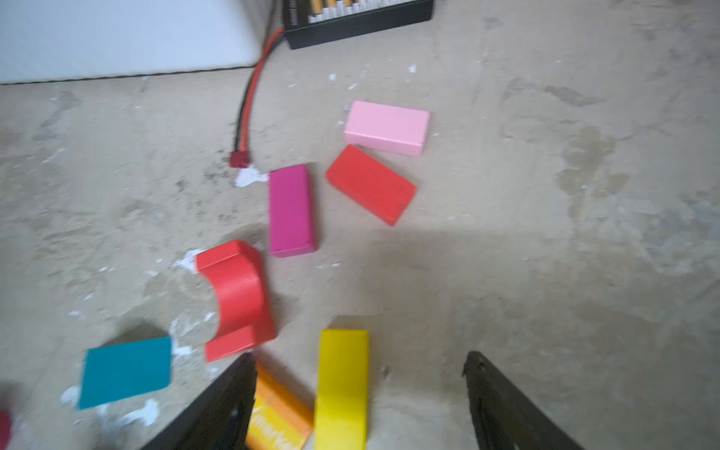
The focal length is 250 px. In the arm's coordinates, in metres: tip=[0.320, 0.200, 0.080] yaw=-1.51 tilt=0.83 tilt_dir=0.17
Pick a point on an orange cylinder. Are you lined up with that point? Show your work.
Orange cylinder: at (278, 419)
Where the gripper would land if lowered straight down: (368, 353)
Gap right in the image ≈ -0.051 m
Gap up in the image ≈ -0.032 m
Image right, in the arm's axes = (cos(yaw), sin(yaw)) = (cos(-1.51), sin(-1.51)) = (0.061, -0.998)
Image up, in the arm's axes = (-sin(yaw), cos(yaw)) = (0.998, 0.061)
Move = gap right × image right + gap up × image up = -0.051 × (0.061, -0.998) + (-0.032) × (0.998, 0.061) = (-0.035, 0.049) m
Goal = tip + move = (0.320, 0.200) + (-0.035, 0.049) = (0.285, 0.249) m
Length of the move = √((-0.035)² + 0.049²) = 0.060 m
Lined up (within 0.02 m)? 0.060 ≥ 0.02, so no
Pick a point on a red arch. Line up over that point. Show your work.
Red arch: at (237, 300)
Where the gripper would land if lowered straight down: (368, 353)
Gap right in the image ≈ -0.086 m
Gap up in the image ≈ 0.028 m
Image right, in the arm's axes = (cos(yaw), sin(yaw)) = (cos(-1.51), sin(-1.51)) = (0.061, -0.998)
Image up, in the arm's axes = (-sin(yaw), cos(yaw)) = (0.998, 0.061)
Move = gap right × image right + gap up × image up = -0.086 × (0.061, -0.998) + 0.028 × (0.998, 0.061) = (0.023, 0.088) m
Goal = tip + move = (0.320, 0.200) + (0.023, 0.088) = (0.343, 0.288) m
Length of the move = √(0.023² + 0.088²) = 0.091 m
Lined up already (within 0.02 m)? 0.091 ≥ 0.02, so no
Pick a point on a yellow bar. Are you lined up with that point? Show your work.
Yellow bar: at (342, 385)
Where the gripper would land if lowered straight down: (368, 353)
Gap right in the image ≈ -0.015 m
Gap up in the image ≈ -0.016 m
Image right, in the arm's axes = (cos(yaw), sin(yaw)) = (cos(-1.51), sin(-1.51)) = (0.061, -0.998)
Image up, in the arm's axes = (-sin(yaw), cos(yaw)) = (0.998, 0.061)
Move = gap right × image right + gap up × image up = -0.015 × (0.061, -0.998) + (-0.016) × (0.998, 0.061) = (-0.017, 0.014) m
Goal = tip + move = (0.320, 0.200) + (-0.017, 0.014) = (0.303, 0.214) m
Length of the move = √((-0.017)² + 0.014²) = 0.022 m
Lined up (within 0.02 m)? 0.022 ≥ 0.02, so no
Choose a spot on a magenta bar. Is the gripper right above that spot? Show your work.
Magenta bar: at (291, 210)
Where the gripper would land if lowered straight down: (368, 353)
Gap right in the image ≈ -0.052 m
Gap up in the image ≈ 0.084 m
Image right, in the arm's axes = (cos(yaw), sin(yaw)) = (cos(-1.51), sin(-1.51)) = (0.061, -0.998)
Image up, in the arm's axes = (-sin(yaw), cos(yaw)) = (0.998, 0.061)
Move = gap right × image right + gap up × image up = -0.052 × (0.061, -0.998) + 0.084 × (0.998, 0.061) = (0.081, 0.057) m
Goal = tip + move = (0.320, 0.200) + (0.081, 0.057) = (0.401, 0.257) m
Length of the move = √(0.081² + 0.057²) = 0.099 m
Lined up (within 0.02 m)? 0.099 ≥ 0.02, so no
